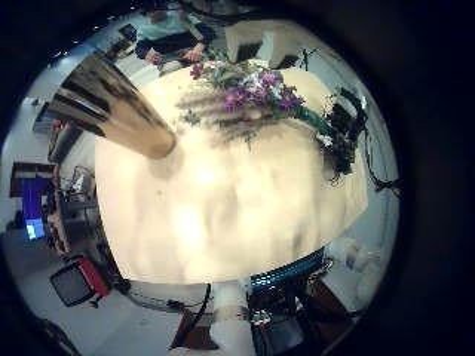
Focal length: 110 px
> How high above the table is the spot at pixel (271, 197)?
roughly 0.000 m
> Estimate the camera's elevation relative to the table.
roughly 0.268 m
